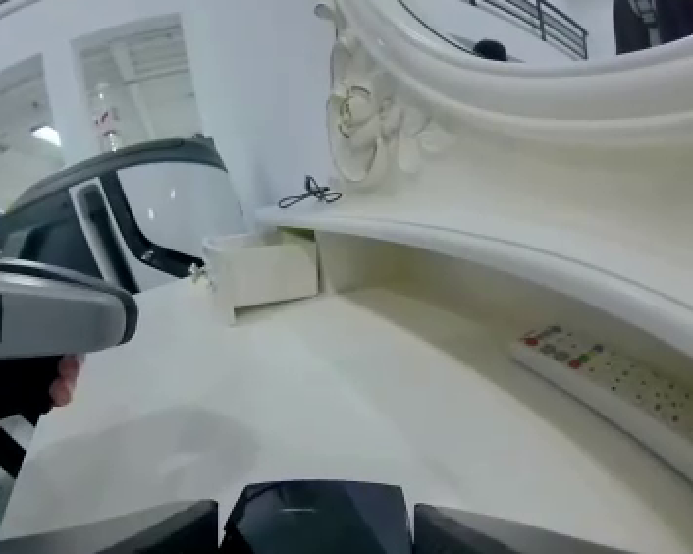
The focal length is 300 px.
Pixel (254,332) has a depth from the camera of 26.4 centimeters.
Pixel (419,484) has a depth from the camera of 11.0 centimeters.
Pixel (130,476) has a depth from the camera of 11.3 centimeters.
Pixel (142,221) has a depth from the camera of 58.8 centimeters.
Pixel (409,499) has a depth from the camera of 10.2 centimeters.
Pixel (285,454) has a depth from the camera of 13.0 centimeters.
